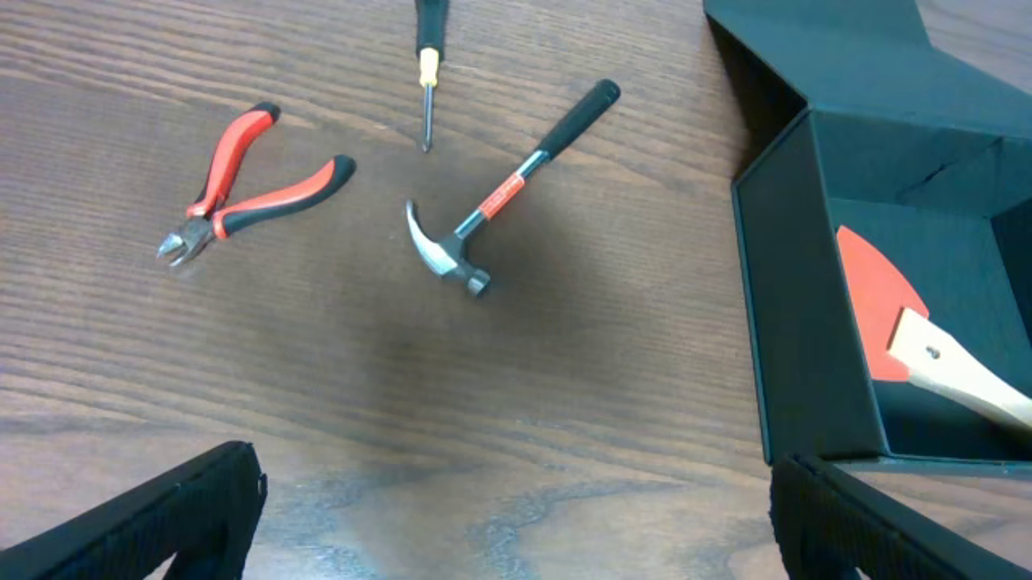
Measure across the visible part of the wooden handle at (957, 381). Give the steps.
True size ≈ 2.8 cm
Endpoints: (947, 397), (974, 357)
Apparent size = √((974 − 947)² + (397 − 357)²) = 48 px
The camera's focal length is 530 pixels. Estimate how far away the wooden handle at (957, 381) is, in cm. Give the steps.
Depth = focal length × true size ÷ apparent size = 530 × 2.8 ÷ 48 = 30.9 cm
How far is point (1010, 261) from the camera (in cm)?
35.2
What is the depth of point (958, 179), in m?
0.329
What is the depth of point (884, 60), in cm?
36.6
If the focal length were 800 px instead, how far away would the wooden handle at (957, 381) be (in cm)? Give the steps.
Depth = focal length × true size ÷ apparent size = 800 × 2.8 ÷ 48 = 46.7 cm
